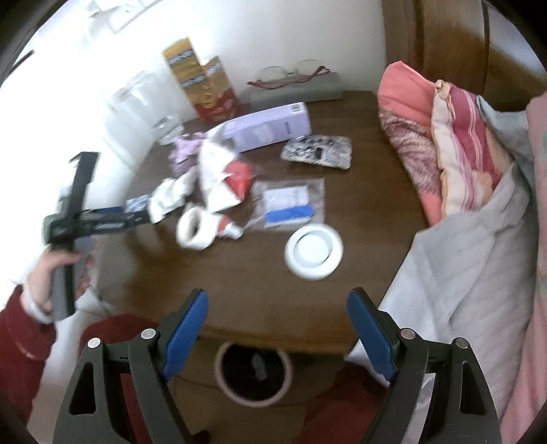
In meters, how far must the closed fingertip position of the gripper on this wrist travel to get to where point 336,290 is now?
0.067

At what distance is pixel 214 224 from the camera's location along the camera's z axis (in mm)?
216

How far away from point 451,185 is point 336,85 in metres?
0.240

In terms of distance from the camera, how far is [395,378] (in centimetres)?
4.8

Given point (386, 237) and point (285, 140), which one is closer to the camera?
point (386, 237)

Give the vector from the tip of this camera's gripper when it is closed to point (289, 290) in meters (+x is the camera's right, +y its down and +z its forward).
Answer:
(0.010, 0.013, 0.053)

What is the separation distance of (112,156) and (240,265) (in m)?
0.556

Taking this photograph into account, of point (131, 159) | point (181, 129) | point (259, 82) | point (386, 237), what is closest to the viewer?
point (386, 237)

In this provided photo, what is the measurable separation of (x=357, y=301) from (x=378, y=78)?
38.8cm

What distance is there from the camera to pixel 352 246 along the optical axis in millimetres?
184

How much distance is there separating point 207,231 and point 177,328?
0.145m

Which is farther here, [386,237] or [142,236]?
[142,236]

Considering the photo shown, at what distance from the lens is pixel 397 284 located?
0.497 ft

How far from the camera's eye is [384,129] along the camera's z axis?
22.1 centimetres

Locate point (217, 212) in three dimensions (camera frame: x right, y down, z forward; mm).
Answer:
(-70, -26, 241)

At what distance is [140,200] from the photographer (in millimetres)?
299

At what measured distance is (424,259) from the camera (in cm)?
14.6

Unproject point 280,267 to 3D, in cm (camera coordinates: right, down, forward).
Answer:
(0.4, 3.0, 19.4)

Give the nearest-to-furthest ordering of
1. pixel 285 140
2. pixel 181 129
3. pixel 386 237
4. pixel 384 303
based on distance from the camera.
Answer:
pixel 384 303, pixel 386 237, pixel 285 140, pixel 181 129

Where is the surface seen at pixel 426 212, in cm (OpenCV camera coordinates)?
(15.3, -2.3, 17.3)

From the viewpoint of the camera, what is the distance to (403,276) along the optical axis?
15.2 cm

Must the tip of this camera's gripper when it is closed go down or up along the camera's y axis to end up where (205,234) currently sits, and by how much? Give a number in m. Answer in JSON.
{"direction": "up", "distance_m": 0.037}

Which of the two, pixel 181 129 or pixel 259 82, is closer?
pixel 259 82

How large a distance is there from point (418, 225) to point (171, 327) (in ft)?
0.703

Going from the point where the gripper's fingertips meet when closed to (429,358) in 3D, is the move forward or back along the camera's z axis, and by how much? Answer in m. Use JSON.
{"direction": "back", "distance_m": 0.075}

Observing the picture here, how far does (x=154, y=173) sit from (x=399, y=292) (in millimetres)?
409

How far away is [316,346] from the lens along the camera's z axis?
0.160 m
